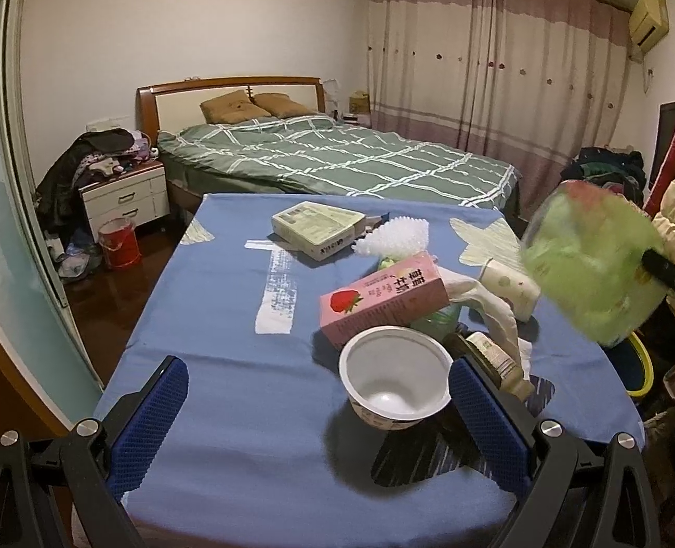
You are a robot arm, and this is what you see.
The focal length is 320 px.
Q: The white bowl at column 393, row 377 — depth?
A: I'd estimate 11.1 inches.
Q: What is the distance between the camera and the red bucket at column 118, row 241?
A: Maybe 60.1 inches.
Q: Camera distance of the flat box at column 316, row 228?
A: Looks like 18.5 inches.
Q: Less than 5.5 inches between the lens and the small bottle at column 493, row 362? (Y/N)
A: N
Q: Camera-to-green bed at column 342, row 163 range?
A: Roughly 62.1 inches from the viewpoint.
